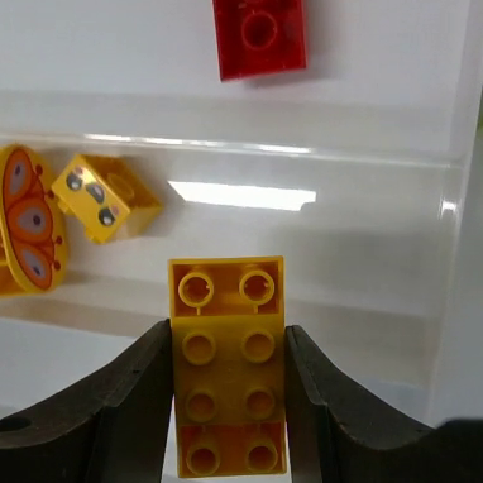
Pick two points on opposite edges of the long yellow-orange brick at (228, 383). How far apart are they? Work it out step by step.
Real span ≈ 6.0 cm
Edges: (226, 259), (230, 476)
Span in pixels = √((230 − 226)² + (476 − 259)²) = 217 px
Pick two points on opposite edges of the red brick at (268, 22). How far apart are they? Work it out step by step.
Real span ≈ 3.2 cm
Edges: (215, 27), (305, 20)
Span in pixels = √((305 − 215)² + (27 − 20)²) = 90 px
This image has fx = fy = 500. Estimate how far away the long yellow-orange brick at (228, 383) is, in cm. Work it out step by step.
Distance = focal length × real span ÷ span in pixels = 500 × 6.0 ÷ 217 = 13.8 cm
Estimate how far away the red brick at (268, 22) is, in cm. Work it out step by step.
Distance = focal length × real span ÷ span in pixels = 500 × 3.2 ÷ 90 = 17.8 cm
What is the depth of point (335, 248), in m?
0.20
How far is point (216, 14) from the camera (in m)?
0.18
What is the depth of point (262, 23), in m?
0.17
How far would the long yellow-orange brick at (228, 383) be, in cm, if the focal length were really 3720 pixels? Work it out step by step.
Distance = focal length × real span ÷ span in pixels = 3720 × 6.0 ÷ 217 = 102.9 cm
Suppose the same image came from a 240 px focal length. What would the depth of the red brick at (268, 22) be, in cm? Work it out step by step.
Distance = focal length × real span ÷ span in pixels = 240 × 3.2 ÷ 90 = 8.5 cm
